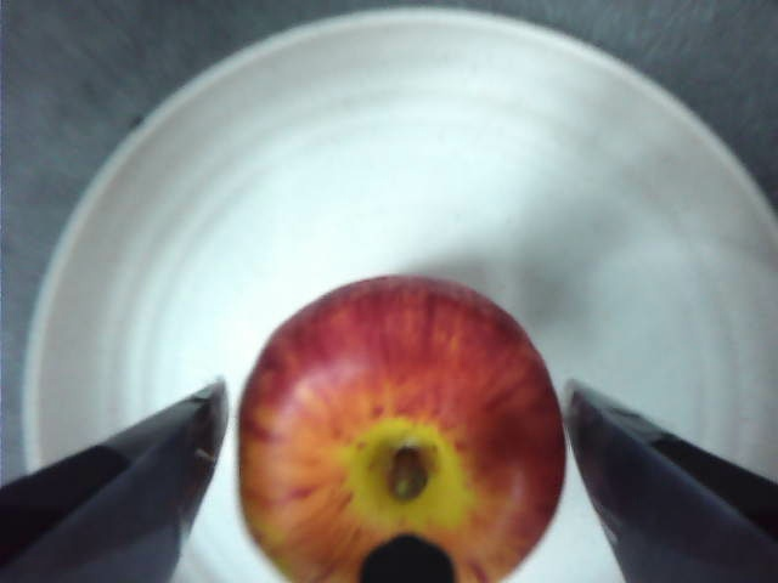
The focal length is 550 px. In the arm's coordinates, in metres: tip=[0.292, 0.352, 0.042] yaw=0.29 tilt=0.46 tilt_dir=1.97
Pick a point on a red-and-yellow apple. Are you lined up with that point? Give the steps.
Red-and-yellow apple: pixel (401, 425)
Where the gripper would land: (398, 395)
Error right in the picture ~ 0.003 m
Error up in the picture ~ -0.002 m
Picture right, in the arm's axes = (cos(yaw), sin(yaw)) = (cos(0.29), sin(0.29)) = (0.958, 0.286)
Picture up, in the arm's axes = (-sin(yaw), cos(yaw)) = (-0.286, 0.958)
Move = error right * picture right + error up * picture up = 0.003 * (0.958, 0.286) + (-0.002) * (-0.286, 0.958) = (0.003, -0.001) m
Goal = tip + move = (0.292, 0.352) + (0.003, -0.001) = (0.295, 0.351) m
Distance to move = sqrt(0.003**2 + (-0.001)**2) = 0.003 m
Lined up (within 0.02 m)? 0.003 < 0.02, so yes
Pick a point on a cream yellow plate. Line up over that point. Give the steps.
Cream yellow plate: pixel (366, 147)
Where the gripper would land: (398, 395)
Error right in the picture ~ -0.010 m
Error up in the picture ~ 0.067 m
Picture right, in the arm's axes = (cos(yaw), sin(yaw)) = (cos(0.29), sin(0.29)) = (0.958, 0.286)
Picture up, in the arm's axes = (-sin(yaw), cos(yaw)) = (-0.286, 0.958)
Move = error right * picture right + error up * picture up = -0.010 * (0.958, 0.286) + 0.067 * (-0.286, 0.958) = (-0.029, 0.061) m
Goal = tip + move = (0.292, 0.352) + (-0.029, 0.061) = (0.263, 0.413) m
Distance to move = sqrt((-0.029)**2 + 0.061**2) = 0.068 m
Lined up already (within 0.02 m)? 0.068 >= 0.02, so no
